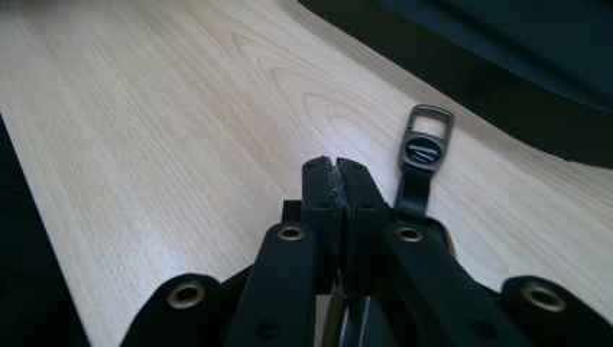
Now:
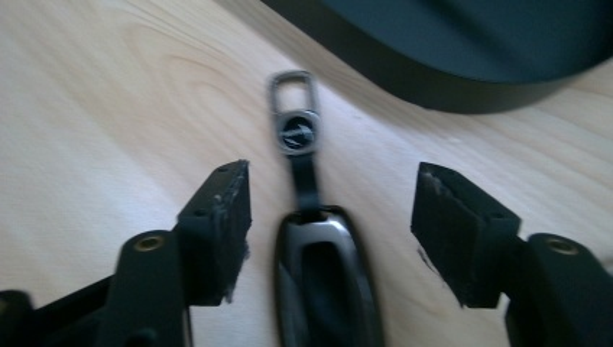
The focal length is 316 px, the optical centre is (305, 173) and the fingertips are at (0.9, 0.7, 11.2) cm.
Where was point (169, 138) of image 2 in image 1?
[304, 156]
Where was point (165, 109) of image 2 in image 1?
[302, 133]
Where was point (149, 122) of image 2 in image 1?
[285, 142]
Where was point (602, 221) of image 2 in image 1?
out of view
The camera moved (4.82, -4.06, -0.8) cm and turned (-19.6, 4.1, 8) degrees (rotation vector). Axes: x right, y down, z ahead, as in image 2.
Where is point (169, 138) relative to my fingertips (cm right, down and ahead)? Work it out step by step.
Same point in image 1: (304, 156)
Lens distortion: small
With the camera's turn undone = (304, 156) rotated by (19.6, -4.1, -8) degrees = (270, 43)
Shift in x = 270 − 169 = 101 px
Pixels from centre = 270 − 305 = -35 px
Depth = (focal length × move right − pixels from centre × move ahead) ÷ shift = (316 × 4.82 − (-35) × (-0.8)) ÷ 101 = (1523.12 − 28) ÷ 101 = 1495.12 ÷ 101 = 14.8 cm
Right of the camera = (x − centre x) × depth ÷ focal length = (169 − 305) × 14.8 ÷ 316 = -6.4 cm
Down from the camera = (y − centre y) × depth ÷ focal length = (138 − 173) × 14.8 ÷ 316 = -1.6 cm
From the fingertips = (right, down, depth) − fingertips = (-6.4, -1.6, 14.8) − (0.9, 0.7, 11.2) = (-7.3, -2.3, 3.6) cm
Between the fingers? no
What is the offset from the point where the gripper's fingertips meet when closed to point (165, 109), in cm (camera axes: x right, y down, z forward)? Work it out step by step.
Same point in image 1: (302, 133)
Lens distortion: small
With the camera's turn undone = (302, 133) rotated by (19.6, -4.1, -8) degrees = (263, 16)
Shift in x = 263 − 165 = 98 px
Pixels from centre = 263 − 305 = -42 px
Depth = (focal length × move right − pixels from centre × move ahead) ÷ shift = (316 × 4.82 − (-42) × (-0.8)) ÷ 98 = (1523.12 − 33.6) ÷ 98 = 1489.52 ÷ 98 = 15.2 cm
Right of the camera = (x − centre x) × depth ÷ focal length = (165 − 305) × 15.2 ÷ 316 = -6.7 cm
Down from the camera = (y − centre y) × depth ÷ focal length = (109 − 173) × 15.2 ÷ 316 = -3.1 cm
From the fingertips = (right, down, depth) − fingertips = (-6.7, -3.1, 15.2) − (0.9, 0.7, 11.2) = (-7.6, -3.8, 4.0) cm
Between the fingers? no
